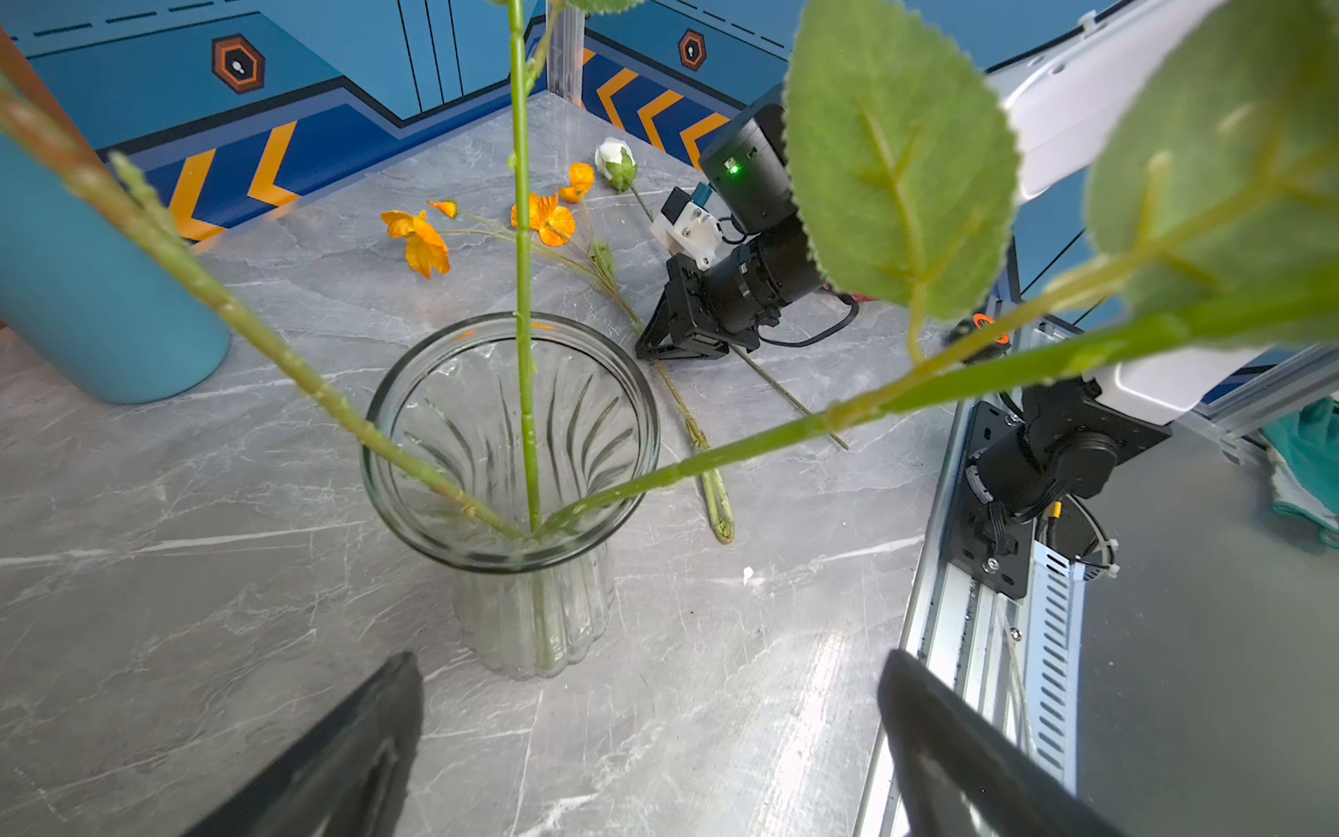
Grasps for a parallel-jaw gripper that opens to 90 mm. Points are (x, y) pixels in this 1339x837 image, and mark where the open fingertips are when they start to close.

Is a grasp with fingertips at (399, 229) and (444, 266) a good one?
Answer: No

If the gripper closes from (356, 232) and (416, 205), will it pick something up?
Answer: No

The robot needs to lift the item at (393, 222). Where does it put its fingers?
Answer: [[386, 253], [444, 232]]

